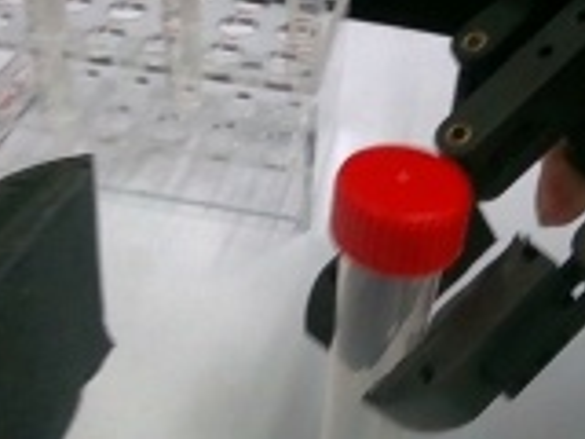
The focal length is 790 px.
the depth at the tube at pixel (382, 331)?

0.132 m.

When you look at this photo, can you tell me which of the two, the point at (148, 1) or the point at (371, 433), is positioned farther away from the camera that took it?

The point at (148, 1).

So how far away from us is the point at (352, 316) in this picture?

0.133 m.

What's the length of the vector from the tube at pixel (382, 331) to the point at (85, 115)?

0.225 m.

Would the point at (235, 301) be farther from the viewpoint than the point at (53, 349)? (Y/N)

Y.

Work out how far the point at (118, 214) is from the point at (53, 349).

0.257 m.

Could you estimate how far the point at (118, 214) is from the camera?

0.336 m.

